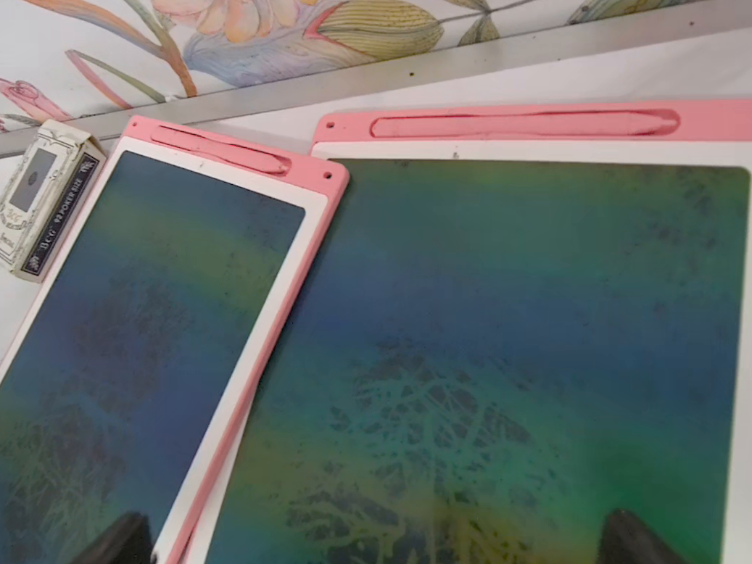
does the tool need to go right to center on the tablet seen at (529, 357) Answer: yes
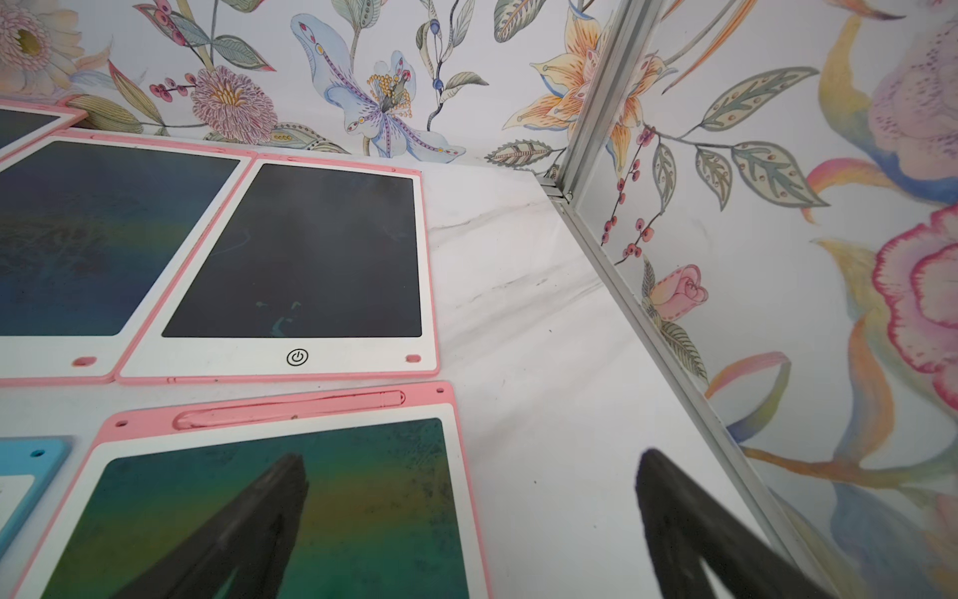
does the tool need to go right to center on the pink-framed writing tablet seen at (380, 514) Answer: no
